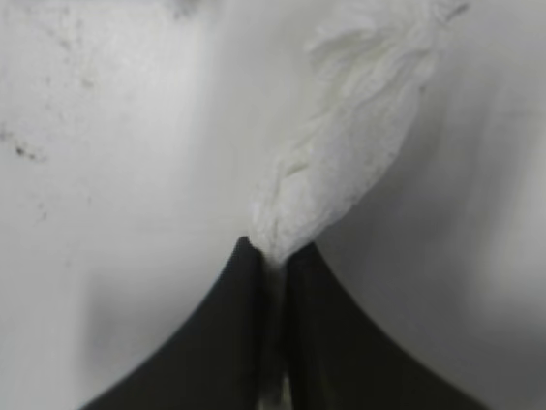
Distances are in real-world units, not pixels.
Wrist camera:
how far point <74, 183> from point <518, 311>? Estimated: 11.9 cm.
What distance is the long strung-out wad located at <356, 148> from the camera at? Somewhere near 10.1 cm.
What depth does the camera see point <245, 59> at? I'd say 10.7 cm.
